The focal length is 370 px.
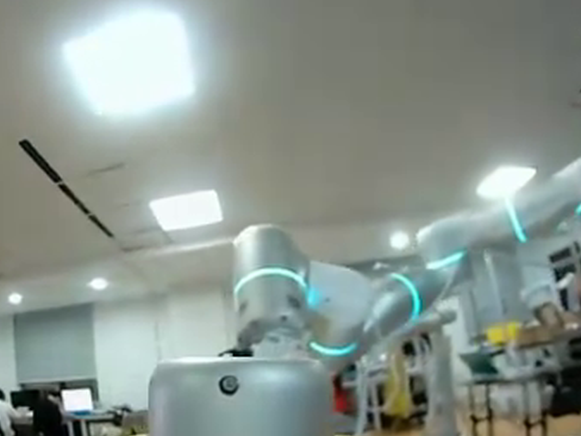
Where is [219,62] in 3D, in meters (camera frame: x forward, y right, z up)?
(1.917, -0.370, 0.893)

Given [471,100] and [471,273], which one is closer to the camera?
[471,273]

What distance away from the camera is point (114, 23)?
4.813 ft

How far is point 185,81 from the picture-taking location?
1.85m

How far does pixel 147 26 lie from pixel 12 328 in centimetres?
504.2

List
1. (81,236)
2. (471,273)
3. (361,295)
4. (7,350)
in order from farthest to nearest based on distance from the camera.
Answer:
(7,350), (81,236), (471,273), (361,295)

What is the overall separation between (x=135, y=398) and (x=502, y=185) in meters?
5.44

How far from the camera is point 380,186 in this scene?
11.999ft

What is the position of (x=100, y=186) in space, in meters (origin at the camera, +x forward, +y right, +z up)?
(2.634, -1.488, 0.296)

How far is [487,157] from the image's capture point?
11.139 feet

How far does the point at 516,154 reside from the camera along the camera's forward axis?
3369 millimetres

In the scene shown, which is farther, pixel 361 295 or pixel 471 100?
pixel 471 100

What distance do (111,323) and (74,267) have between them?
1.09 m

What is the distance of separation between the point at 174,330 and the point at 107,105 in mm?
3510

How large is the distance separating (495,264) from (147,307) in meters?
4.85

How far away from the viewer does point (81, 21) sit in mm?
1381

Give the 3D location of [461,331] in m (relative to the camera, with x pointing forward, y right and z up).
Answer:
(5.084, 2.717, -1.650)

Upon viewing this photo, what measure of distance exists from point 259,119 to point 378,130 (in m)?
0.96

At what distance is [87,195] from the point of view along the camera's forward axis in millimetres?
2683

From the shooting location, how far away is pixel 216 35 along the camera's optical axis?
173.5 cm

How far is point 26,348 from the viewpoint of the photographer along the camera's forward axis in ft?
12.99

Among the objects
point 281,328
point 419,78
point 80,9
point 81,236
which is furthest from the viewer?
point 81,236

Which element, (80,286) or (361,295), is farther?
(80,286)
